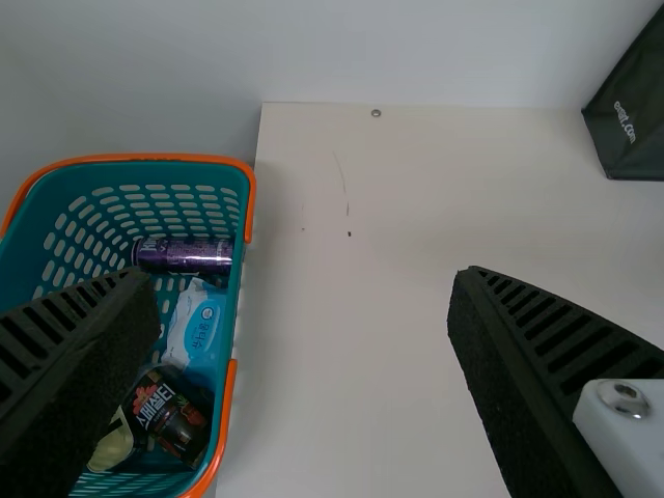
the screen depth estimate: No screen visible
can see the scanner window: NO
